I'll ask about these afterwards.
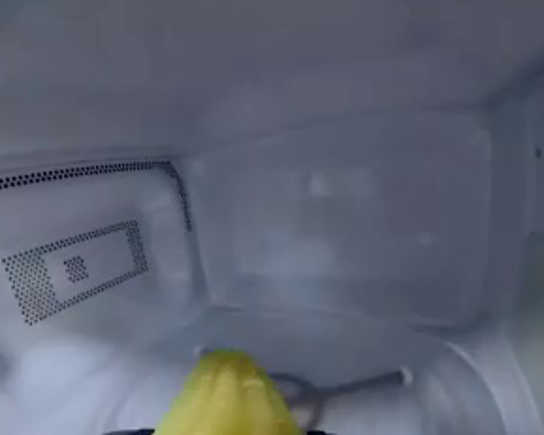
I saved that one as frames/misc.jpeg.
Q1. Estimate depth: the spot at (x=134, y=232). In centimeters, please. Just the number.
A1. 25.5

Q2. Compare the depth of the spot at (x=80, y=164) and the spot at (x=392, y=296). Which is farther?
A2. spot at (x=392, y=296)

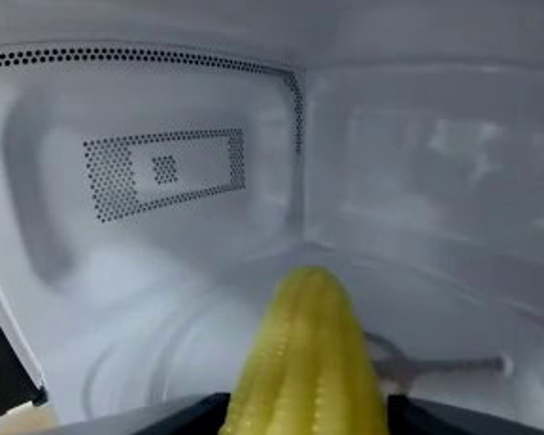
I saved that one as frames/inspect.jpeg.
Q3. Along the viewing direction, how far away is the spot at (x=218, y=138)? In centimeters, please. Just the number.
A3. 23.5

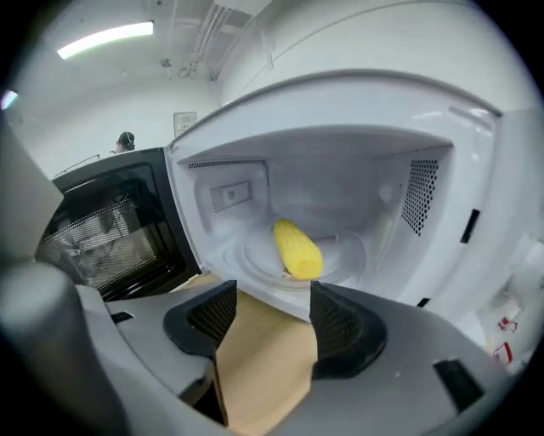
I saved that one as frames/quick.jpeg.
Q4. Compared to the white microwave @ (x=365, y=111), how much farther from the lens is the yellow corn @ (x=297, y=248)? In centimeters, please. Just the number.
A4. 11.7

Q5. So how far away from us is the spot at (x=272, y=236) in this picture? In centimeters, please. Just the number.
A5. 29.1

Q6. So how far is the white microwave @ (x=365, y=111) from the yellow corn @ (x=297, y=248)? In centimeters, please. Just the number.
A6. 15.0

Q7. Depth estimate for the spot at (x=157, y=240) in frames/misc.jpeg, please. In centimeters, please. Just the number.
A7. 27.8

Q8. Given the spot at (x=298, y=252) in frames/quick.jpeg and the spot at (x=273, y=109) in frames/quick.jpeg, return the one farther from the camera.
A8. spot at (x=298, y=252) in frames/quick.jpeg

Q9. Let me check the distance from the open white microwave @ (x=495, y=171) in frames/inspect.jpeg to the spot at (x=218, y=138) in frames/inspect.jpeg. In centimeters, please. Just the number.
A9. 21.3

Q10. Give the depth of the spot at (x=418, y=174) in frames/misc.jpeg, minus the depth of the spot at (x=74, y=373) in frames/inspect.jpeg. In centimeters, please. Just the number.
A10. 7.5

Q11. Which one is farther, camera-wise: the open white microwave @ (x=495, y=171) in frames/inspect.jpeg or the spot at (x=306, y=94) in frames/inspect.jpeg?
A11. spot at (x=306, y=94) in frames/inspect.jpeg

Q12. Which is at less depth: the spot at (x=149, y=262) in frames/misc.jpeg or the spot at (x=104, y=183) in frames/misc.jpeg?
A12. spot at (x=104, y=183) in frames/misc.jpeg

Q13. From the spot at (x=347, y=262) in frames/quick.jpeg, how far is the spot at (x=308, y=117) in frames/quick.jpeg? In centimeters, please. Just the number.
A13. 22.3

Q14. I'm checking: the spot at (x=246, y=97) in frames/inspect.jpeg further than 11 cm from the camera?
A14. yes

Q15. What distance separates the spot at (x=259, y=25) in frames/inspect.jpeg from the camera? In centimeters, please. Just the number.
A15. 18.0

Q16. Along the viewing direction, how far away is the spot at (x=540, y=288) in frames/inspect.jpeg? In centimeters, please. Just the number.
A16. 14.9

